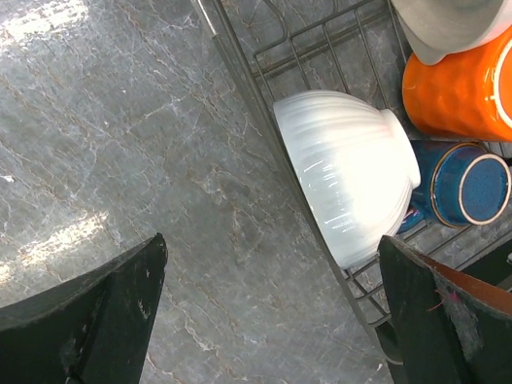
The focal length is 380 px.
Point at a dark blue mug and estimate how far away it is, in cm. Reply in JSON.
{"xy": [463, 191], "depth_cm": 25.8}
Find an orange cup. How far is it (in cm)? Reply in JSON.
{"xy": [502, 90], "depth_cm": 24.5}
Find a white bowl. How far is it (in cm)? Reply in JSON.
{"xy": [351, 154], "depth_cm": 20.3}
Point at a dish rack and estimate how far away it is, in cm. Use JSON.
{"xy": [289, 35], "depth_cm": 29.6}
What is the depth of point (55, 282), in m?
0.28
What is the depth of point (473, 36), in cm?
21.5
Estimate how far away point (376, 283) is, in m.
0.38
